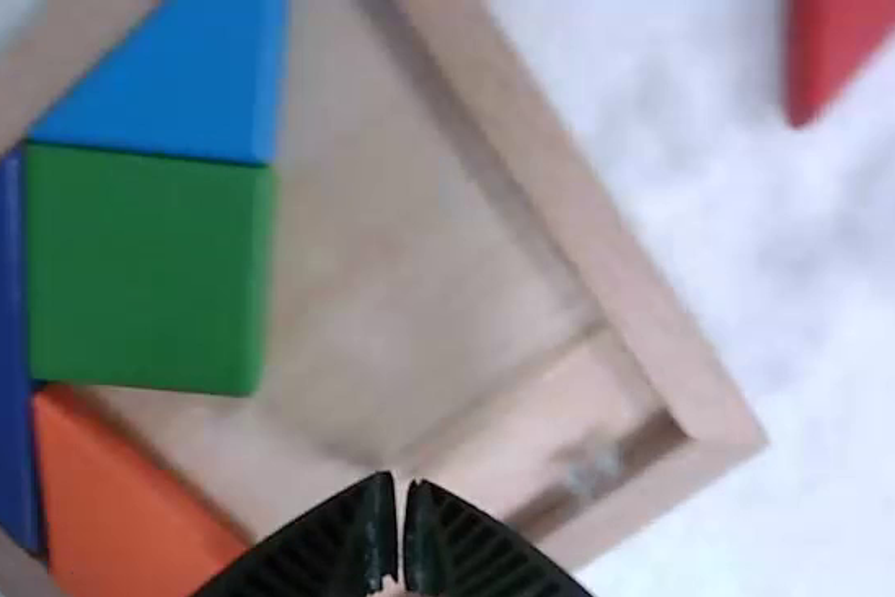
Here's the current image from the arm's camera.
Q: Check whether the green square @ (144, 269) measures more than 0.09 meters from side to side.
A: No
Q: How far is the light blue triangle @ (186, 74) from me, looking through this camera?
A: 0.103 meters
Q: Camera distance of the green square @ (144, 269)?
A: 0.111 meters
